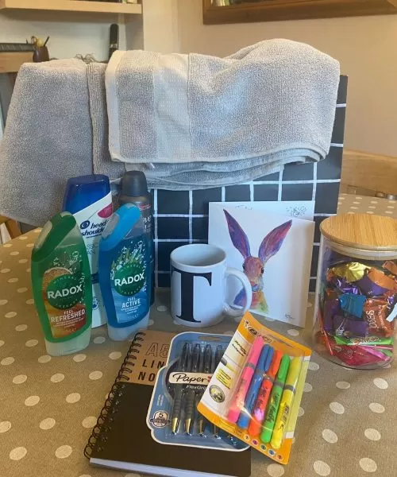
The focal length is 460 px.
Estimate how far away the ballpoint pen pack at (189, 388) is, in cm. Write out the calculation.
Edges: (197, 332), (197, 448)
Real size across the view ~ 13.0 cm
Size in the image = 448 - 332 = 116 px
Distance from the camera = focal length * real size / size in the image = 460 * 13.0 / 116 = 51.6 cm
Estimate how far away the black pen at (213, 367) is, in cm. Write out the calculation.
Edges: (218, 345), (214, 436)
Real size across the view ~ 11.4 cm
Size in the image = sqrt((218 - 214)**2 + (436 - 345)**2) = 91 px
Distance from the camera = focal length * real size / size in the image = 460 * 11.4 / 91 = 57.6 cm
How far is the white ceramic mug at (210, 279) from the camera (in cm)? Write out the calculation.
Edges: (204, 243), (204, 326)
Real size across the view ~ 11.8 cm
Size in the image = 326 - 243 = 83 px
Distance from the camera = focal length * real size / size in the image = 460 * 11.8 / 83 = 65.4 cm
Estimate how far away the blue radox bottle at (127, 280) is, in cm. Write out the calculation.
Edges: (125, 204), (124, 340)
Real size across the view ~ 18.0 cm
Size in the image = sqrt((125 - 124)**2 + (340 - 204)**2) = 136 px
Distance from the camera = focal length * real size / size in the image = 460 * 18.0 / 136 = 60.9 cm
